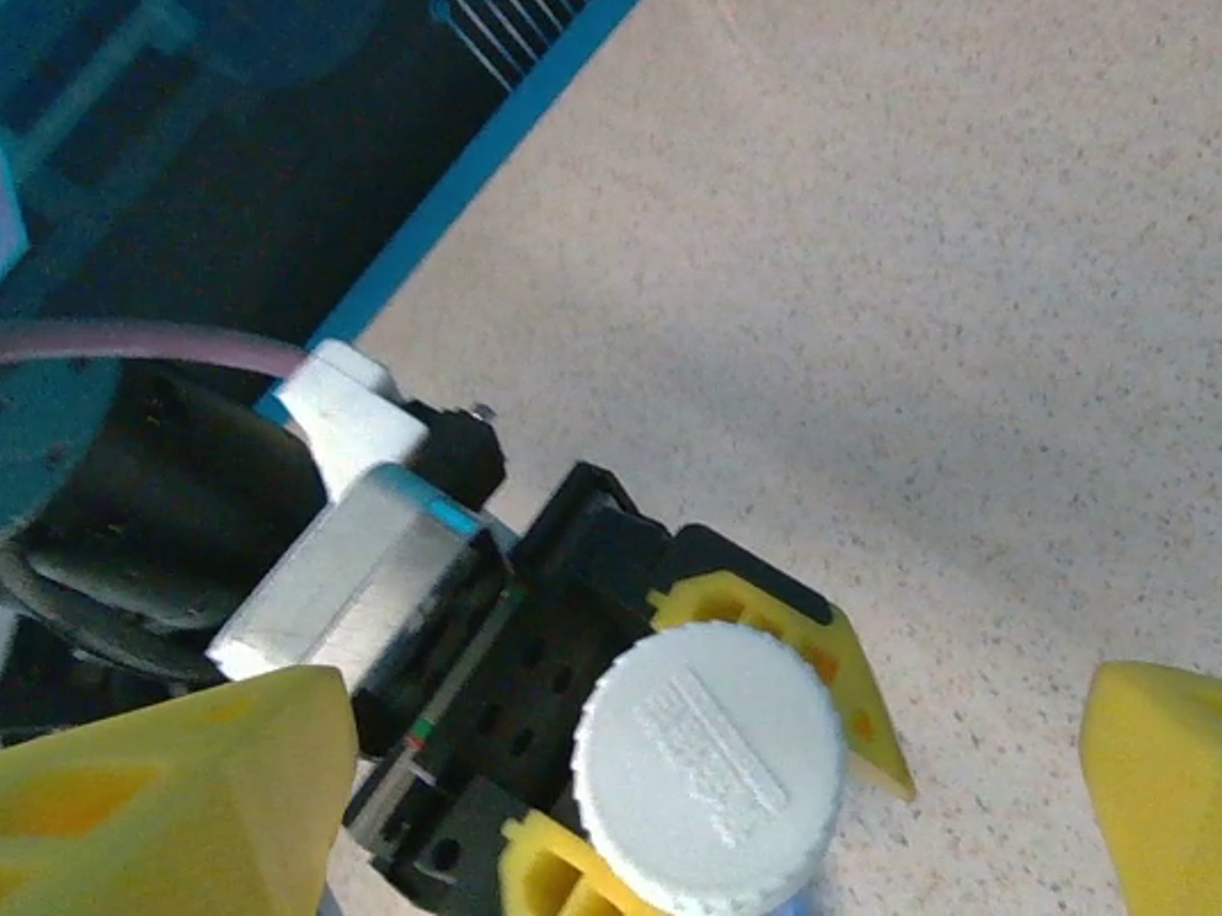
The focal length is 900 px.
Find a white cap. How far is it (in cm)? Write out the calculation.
Location: (711, 745)
Endpoints: (574, 769), (841, 769)
Span in the image = 841 - 574 = 267 px
Real span ≈ 3.9 cm
Distance = focal length · real span / span in the image = 900 · 3.9 / 267 = 13.1 cm
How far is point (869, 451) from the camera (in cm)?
45.1
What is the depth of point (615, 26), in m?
0.771
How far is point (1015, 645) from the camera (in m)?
0.374
